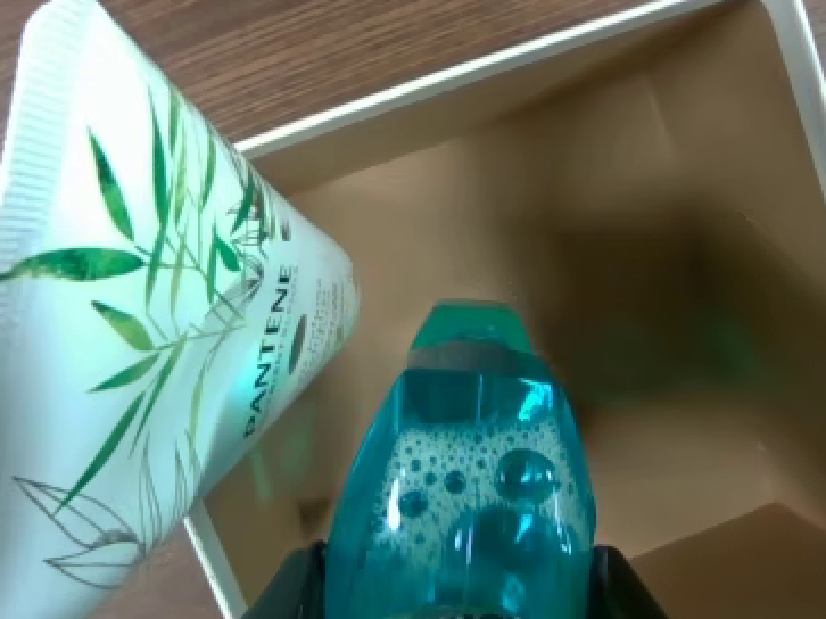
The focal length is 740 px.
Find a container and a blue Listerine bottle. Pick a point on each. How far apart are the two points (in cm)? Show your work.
Container: pixel (595, 178), depth: about 28.0 cm
Blue Listerine bottle: pixel (458, 551), depth: about 8.4 cm
Gap across the image: about 9.6 cm
Depth gap = 28.0 - 8.4 = 19.6 cm
Distance = sqrt(gap across the image^2 + depth gap^2) = sqrt(9.6^2 + 19.6^2) = 21.8 cm
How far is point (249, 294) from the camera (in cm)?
12.1
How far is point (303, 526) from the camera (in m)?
0.282
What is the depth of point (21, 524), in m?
0.077
